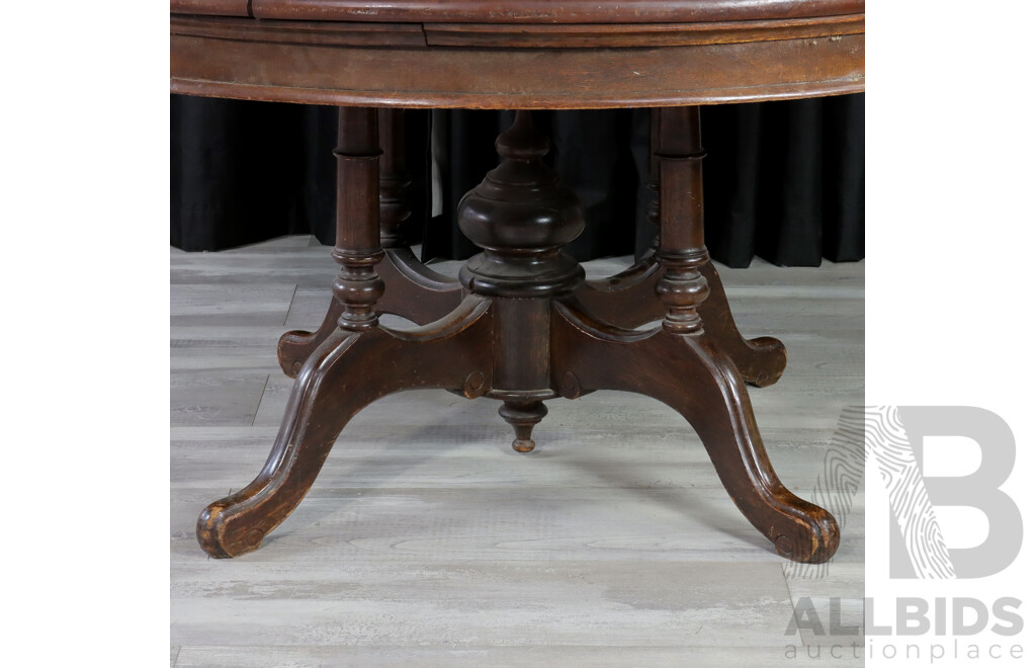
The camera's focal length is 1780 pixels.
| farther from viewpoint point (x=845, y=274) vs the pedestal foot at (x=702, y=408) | point (x=845, y=274) |
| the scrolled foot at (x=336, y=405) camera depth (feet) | 7.1 |
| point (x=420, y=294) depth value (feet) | 8.3 |
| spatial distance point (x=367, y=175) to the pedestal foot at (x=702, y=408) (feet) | 1.6 |
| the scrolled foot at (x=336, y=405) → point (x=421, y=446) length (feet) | 0.9 |
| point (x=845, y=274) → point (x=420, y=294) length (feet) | 3.2 |
